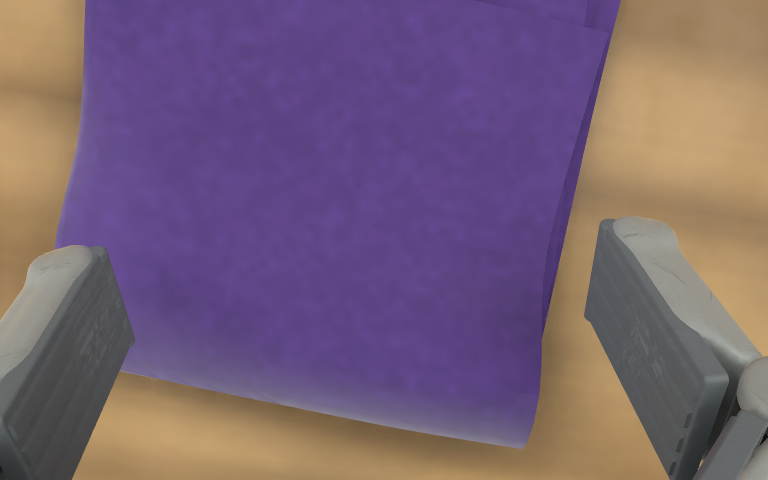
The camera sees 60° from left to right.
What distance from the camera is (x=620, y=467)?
17.5 centimetres

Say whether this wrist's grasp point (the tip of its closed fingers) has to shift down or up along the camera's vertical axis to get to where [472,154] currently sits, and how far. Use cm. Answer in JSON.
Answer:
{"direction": "up", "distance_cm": 2.8}

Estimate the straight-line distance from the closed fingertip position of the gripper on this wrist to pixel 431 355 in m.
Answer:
0.025

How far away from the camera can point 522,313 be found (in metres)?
0.150

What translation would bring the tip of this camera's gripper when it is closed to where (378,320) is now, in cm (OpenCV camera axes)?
(0.4, 1.0, 1.1)

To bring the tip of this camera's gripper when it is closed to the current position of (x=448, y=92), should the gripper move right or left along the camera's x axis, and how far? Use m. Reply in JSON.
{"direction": "right", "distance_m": 0.021}

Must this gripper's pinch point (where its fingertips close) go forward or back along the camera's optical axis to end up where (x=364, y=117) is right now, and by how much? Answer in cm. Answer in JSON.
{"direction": "forward", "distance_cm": 2.1}

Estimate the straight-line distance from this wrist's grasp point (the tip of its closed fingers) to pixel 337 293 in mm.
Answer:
15

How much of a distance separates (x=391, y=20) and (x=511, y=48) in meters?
0.029

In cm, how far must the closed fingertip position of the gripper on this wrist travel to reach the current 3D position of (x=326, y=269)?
1.8

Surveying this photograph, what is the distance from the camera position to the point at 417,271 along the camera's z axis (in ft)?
0.503

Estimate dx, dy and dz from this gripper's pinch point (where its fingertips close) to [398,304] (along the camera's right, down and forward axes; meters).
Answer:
(0.009, 0.006, 0.013)

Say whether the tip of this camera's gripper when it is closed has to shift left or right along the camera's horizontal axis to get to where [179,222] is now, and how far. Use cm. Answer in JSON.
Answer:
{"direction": "left", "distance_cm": 4.1}

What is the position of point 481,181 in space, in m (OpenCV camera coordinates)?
(0.023, -0.014, 0.158)

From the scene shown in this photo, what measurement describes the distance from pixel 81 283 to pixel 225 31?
0.226 feet

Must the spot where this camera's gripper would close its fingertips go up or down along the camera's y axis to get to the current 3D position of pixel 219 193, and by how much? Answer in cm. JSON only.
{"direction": "up", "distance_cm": 1.9}

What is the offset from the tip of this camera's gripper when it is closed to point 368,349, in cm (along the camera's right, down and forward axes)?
(0.2, 1.6, 1.0)

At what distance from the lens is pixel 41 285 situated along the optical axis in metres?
0.117

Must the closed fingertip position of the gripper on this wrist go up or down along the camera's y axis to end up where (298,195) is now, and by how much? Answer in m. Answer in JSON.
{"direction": "up", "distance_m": 0.019}

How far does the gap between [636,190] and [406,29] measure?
0.228 ft
